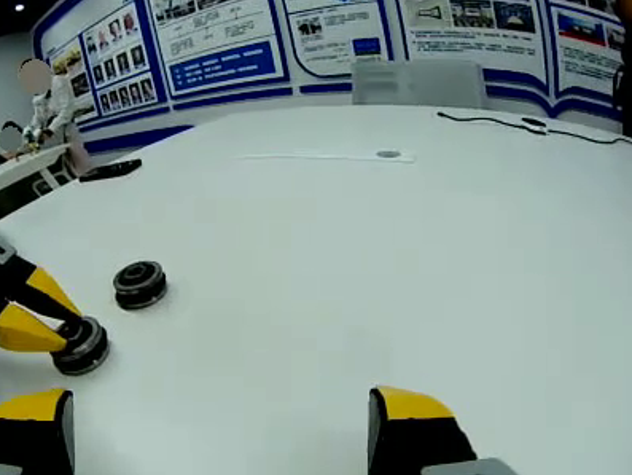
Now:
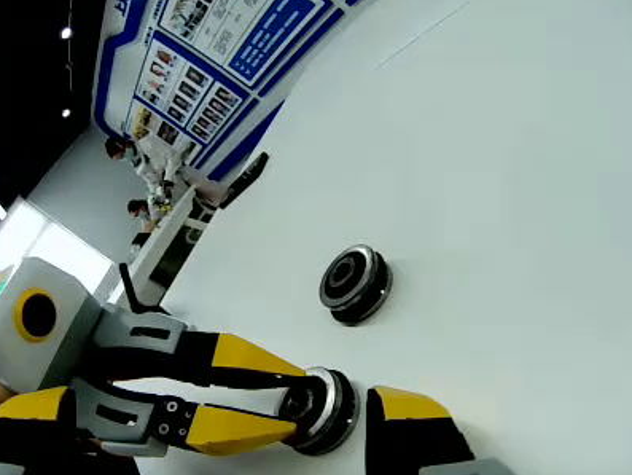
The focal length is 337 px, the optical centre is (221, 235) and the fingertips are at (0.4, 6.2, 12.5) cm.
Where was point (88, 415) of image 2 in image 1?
out of view
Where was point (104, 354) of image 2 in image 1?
out of view
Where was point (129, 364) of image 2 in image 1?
out of view
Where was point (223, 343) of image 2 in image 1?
[37, 273]
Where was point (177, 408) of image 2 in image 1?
out of view
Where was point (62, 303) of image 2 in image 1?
out of view
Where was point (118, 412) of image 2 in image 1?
out of view
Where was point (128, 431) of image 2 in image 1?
out of view
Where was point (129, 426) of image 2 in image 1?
out of view
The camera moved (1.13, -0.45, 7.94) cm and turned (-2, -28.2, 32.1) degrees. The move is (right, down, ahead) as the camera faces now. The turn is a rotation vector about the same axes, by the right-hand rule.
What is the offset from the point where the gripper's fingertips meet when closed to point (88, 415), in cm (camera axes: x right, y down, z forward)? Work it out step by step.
In image 1: out of view, so can't triangulate
Depth ≈ 14.9 cm
Right of the camera ≈ -7.0 cm
Down from the camera ≈ 9.4 cm
From the fingertips = (right, down, depth) - fingertips = (-7.0, 9.4, 14.9) - (0.4, 6.2, 12.5) = (-7.4, 3.2, 2.4) cm
If I closed now, would that point be between the fingertips? no
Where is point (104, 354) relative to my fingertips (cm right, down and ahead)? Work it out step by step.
In image 1: out of view, so can't triangulate
Depth ≈ 18.0 cm
Right of the camera ≈ -6.8 cm
Down from the camera ≈ 6.9 cm
From the fingertips = (right, down, depth) - fingertips = (-6.8, 6.9, 18.0) - (0.4, 6.2, 12.5) = (-7.2, 0.7, 5.5) cm
If I closed now, would that point be between the fingertips? no
